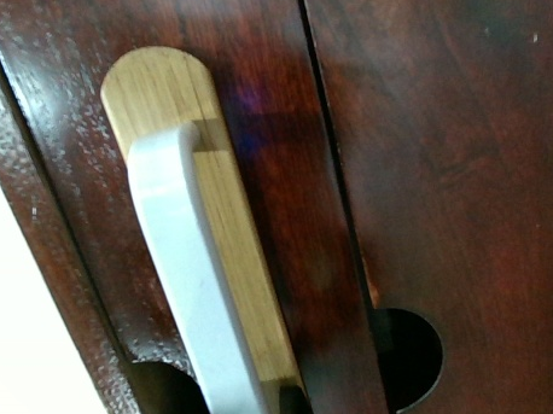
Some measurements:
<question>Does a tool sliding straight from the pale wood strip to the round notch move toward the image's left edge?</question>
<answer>no</answer>
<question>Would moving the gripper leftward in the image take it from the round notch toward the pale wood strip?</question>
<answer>yes</answer>
